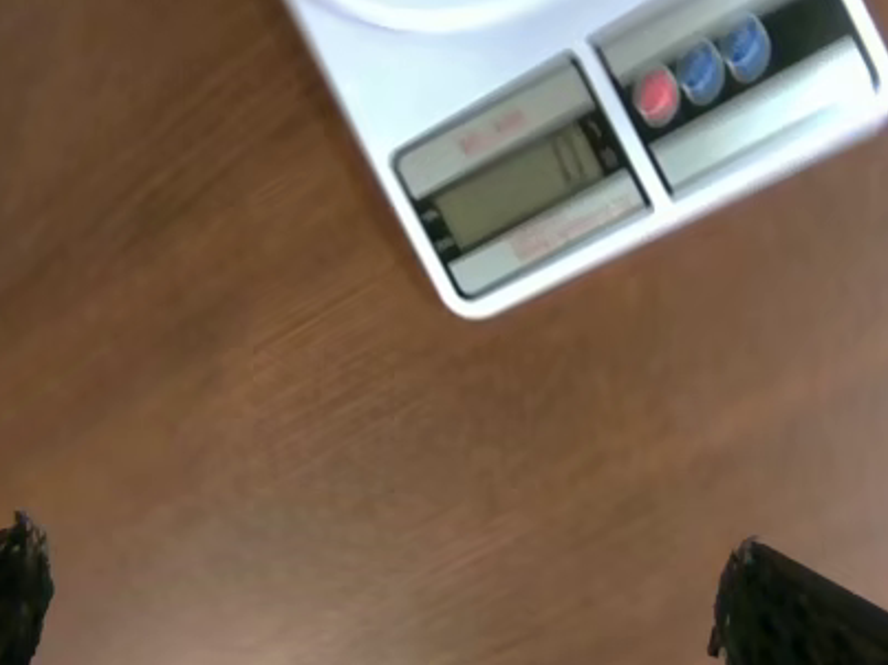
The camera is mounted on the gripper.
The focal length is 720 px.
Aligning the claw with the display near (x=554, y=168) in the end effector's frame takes 2.0 inches to the right and 0.6 inches up.
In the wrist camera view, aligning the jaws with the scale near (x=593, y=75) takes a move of 2.5 inches to the right and 1.7 inches up.
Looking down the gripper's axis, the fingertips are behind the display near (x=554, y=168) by 6.3 inches.
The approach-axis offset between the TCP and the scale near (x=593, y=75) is 6.6 inches.
